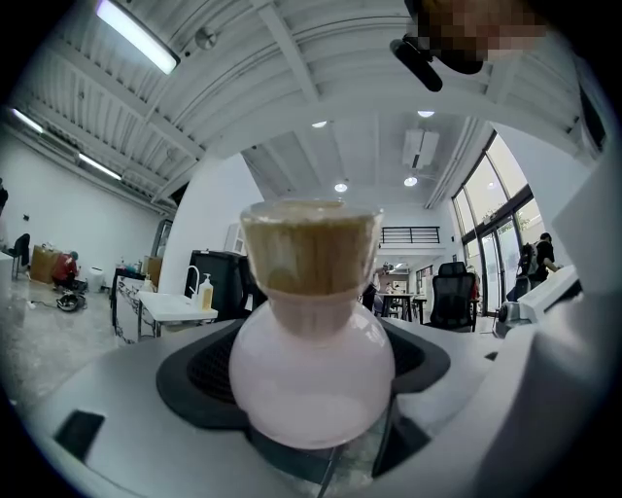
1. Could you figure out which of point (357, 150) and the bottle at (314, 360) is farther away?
Point (357, 150) is the farther one.
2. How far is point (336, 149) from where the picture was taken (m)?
The camera is 4.609 m from point (336, 149).
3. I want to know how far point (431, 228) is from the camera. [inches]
I'd say 199.1 in.
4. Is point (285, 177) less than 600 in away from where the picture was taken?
yes
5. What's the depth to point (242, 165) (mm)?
The depth is 3076 mm.
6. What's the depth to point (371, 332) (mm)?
68 mm.
